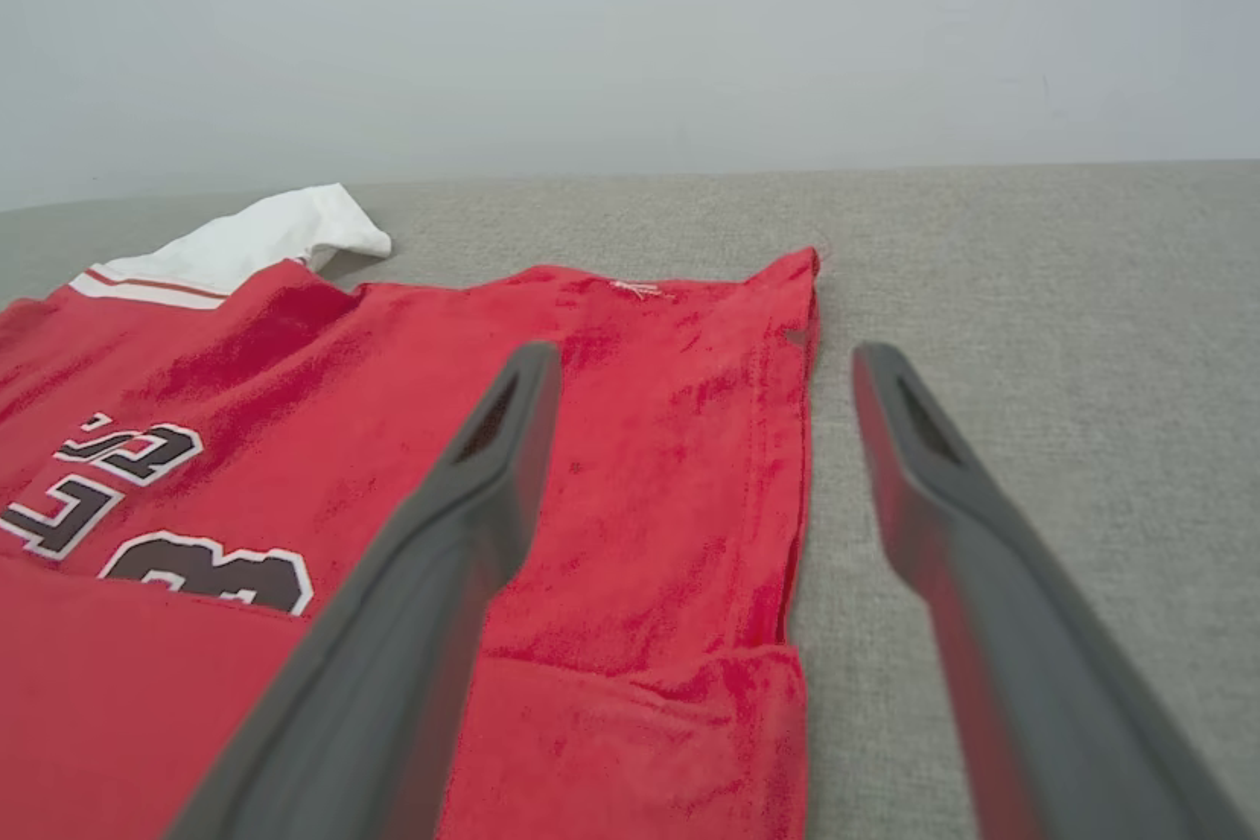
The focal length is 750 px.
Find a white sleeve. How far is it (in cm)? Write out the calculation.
Location: (299, 224)
Endpoints: (76, 287), (367, 216)
Span in pixels = sqrt((367 - 76)**2 + (287 - 216)**2) = 300 px
Physical span ~ 15.4 cm
Distance from the camera = focal length * physical span / span in pixels = 750 * 15.4 / 300 = 38.5 cm
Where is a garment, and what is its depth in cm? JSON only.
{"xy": [177, 429], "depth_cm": 26.5}
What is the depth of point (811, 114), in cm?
57.6
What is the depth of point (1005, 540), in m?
0.072
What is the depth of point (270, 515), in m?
0.244
